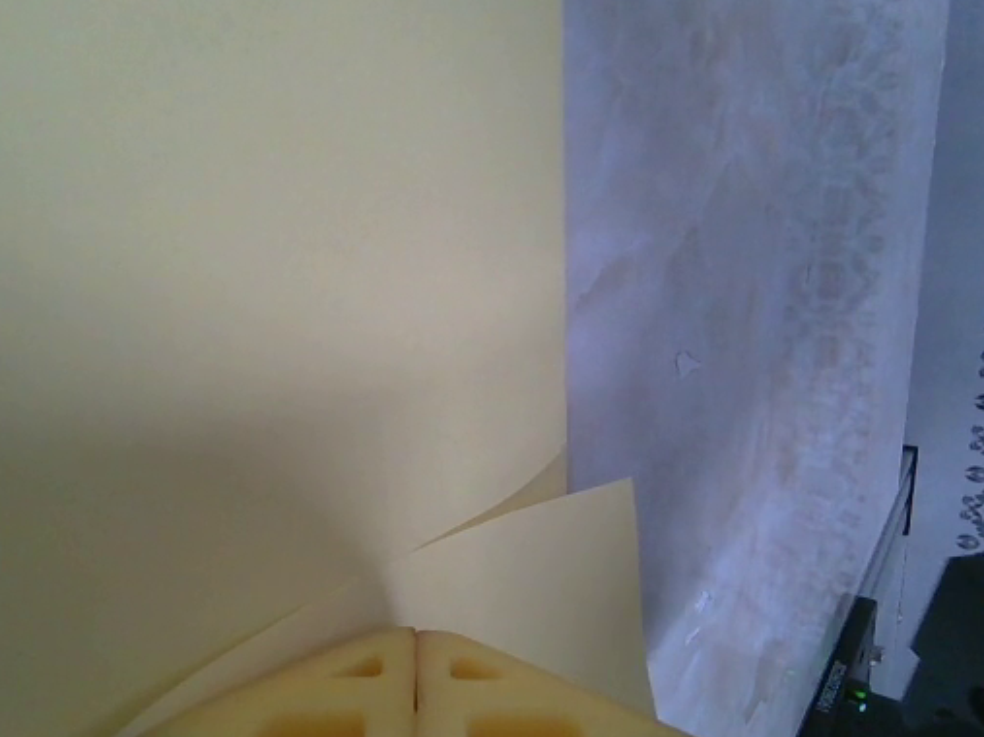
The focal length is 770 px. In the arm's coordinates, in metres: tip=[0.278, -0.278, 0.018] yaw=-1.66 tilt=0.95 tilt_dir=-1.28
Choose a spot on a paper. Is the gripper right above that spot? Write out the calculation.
Paper: at (181, 210)
Going straight down, the gripper lands at: (375, 655)
Offset right in the picture ≈ -0.027 m
Offset up in the picture ≈ 0.054 m
Picture right, in the arm's axes = (cos(yaw), sin(yaw)) = (cos(-1.66), sin(-1.66)) = (-0.089, -0.996)
Picture up, in the arm's axes = (-sin(yaw), cos(yaw)) = (0.996, -0.089)
Move = offset right · picture right + offset up · picture up = -0.027 · (-0.089, -0.996) + 0.054 · (0.996, -0.089) = (0.056, 0.022) m
Goal = tip + move = (0.278, -0.278) + (0.056, 0.022) = (0.334, -0.256) m
Length of the move = √(0.056² + 0.022²) = 0.060 m
Lined up (within 0.02 m)? 0.060 ≥ 0.02, so no
